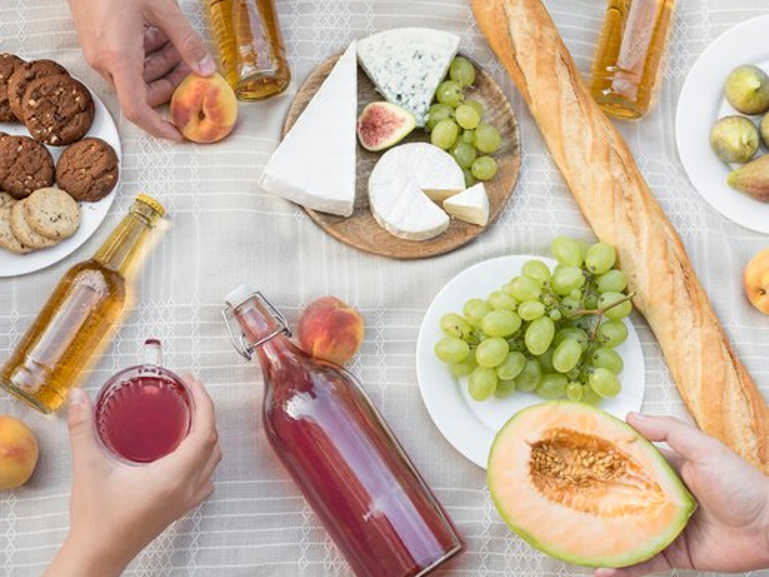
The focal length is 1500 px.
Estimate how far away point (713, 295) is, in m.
1.43
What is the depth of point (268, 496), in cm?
135.9
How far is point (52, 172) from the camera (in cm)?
136.2
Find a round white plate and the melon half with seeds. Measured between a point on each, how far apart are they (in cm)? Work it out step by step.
Round white plate: pixel (495, 413), depth ~ 136.3 cm
Melon half with seeds: pixel (586, 487), depth ~ 126.2 cm
Gap in the image plane ~ 8.2 cm
Depth gap = 136.3 - 126.2 = 10.1 cm
Straight-line distance = sqrt(gap in the image plane**2 + depth gap**2) = sqrt(8.2**2 + 10.1**2) = 13.0 cm
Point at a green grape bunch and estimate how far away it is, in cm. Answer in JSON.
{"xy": [544, 330], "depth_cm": 131.7}
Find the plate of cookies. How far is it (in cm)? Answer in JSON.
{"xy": [18, 163], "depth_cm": 135.1}
